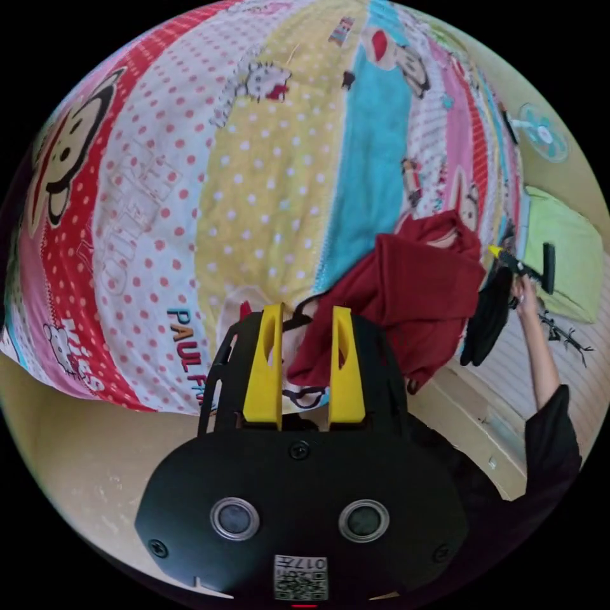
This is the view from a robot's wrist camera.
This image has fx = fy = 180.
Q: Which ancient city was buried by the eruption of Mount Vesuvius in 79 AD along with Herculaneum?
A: Pompeii
Q: Depth ordering question: the spot at pixel (256,156) in front of the spot at pixel (237,309) relative to the camera?
A: Yes.
Q: please estimate depth for the spot at pixel (183,194)
Reply in plain English.
A: Looks like 9.5 centimetres.
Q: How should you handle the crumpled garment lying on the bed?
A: I should pinch a fold of the fabric firmly and lift it slowly so it doesn't drag the bedspread along.
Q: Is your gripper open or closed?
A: It is open.
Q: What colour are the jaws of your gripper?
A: The jaws of my gripper are yellow.
